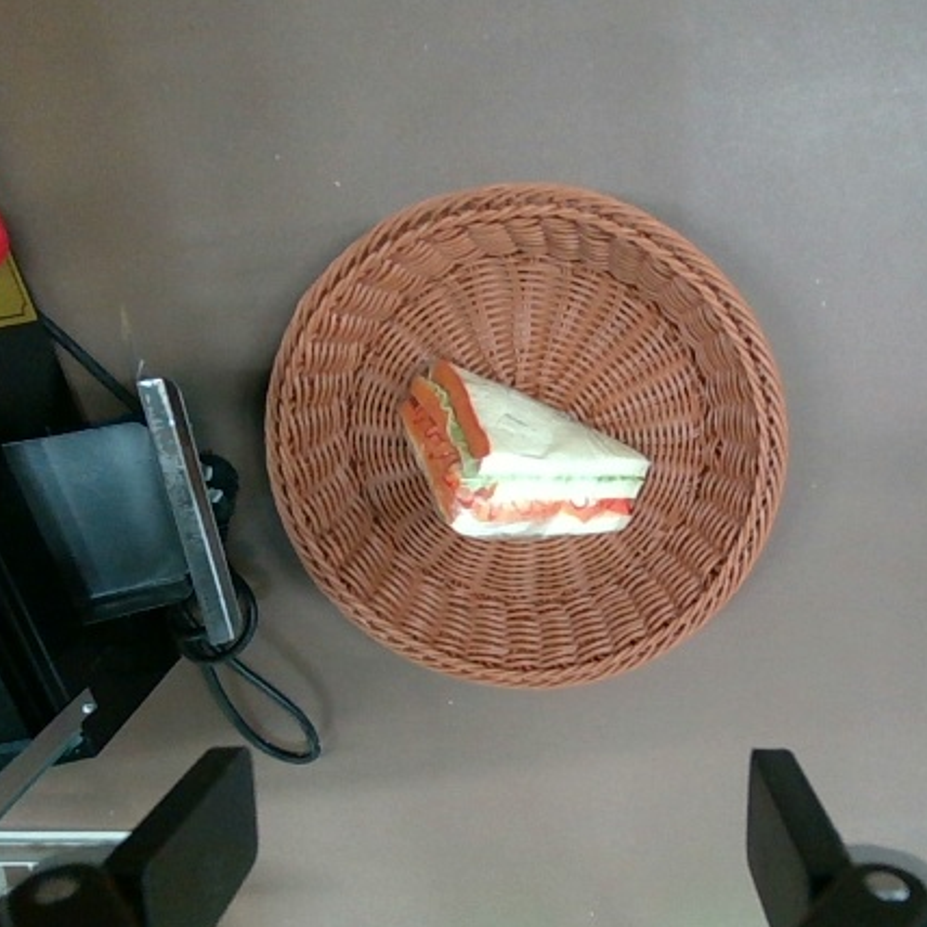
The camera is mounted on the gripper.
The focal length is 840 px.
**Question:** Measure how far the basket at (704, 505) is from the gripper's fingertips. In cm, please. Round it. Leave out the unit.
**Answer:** 37

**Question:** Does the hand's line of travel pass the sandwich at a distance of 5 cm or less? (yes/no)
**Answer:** Yes

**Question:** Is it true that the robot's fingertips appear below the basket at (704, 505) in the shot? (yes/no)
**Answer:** Yes

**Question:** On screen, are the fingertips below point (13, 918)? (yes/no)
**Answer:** No

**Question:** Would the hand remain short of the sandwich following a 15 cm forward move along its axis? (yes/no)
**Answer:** Yes

